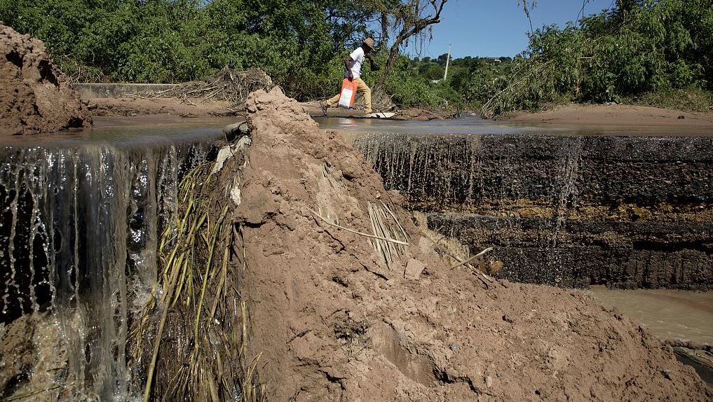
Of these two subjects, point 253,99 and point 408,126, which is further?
point 408,126

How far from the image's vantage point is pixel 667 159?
3.94 m

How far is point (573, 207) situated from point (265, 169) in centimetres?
258

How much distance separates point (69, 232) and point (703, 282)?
491cm

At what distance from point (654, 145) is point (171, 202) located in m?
3.64

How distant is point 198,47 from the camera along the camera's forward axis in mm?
12062

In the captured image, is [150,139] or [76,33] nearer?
[150,139]

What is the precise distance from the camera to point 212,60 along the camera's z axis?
12.0 meters

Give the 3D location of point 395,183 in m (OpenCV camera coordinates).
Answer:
(0.31, -0.14, 3.99)

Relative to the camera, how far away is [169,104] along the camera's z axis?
28.0ft

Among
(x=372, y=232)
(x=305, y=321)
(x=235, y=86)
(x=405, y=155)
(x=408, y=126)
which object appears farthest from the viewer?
(x=235, y=86)

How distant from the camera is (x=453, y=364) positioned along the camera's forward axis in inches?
99.0

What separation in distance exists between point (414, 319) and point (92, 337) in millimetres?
1846

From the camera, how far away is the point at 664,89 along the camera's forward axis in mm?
10406

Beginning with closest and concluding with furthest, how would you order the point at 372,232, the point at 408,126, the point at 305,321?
1. the point at 305,321
2. the point at 372,232
3. the point at 408,126

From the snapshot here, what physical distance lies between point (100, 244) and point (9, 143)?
742mm

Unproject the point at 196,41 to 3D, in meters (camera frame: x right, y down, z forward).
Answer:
(-3.99, -3.98, 12.34)

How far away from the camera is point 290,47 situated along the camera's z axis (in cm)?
1339

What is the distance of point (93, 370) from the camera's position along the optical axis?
2852 mm

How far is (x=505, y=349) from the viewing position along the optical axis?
2.67m

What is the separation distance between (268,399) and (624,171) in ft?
10.6

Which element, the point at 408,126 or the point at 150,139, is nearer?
the point at 150,139

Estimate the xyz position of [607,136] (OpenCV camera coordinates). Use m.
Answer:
(2.00, -0.51, 3.95)
